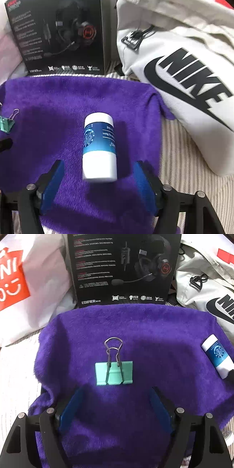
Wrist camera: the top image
Q1. To pick up the blue label at x=100, y=148, how wide is it across?
A1. 33 mm

Q2. Which is more close to camera, the pale Nike bag at x=188, y=87 or the clip at x=5, y=123?
A2. the pale Nike bag

Q3. The pale Nike bag at x=188, y=87 to the blue label at x=100, y=148, how far?
A3. 122 mm

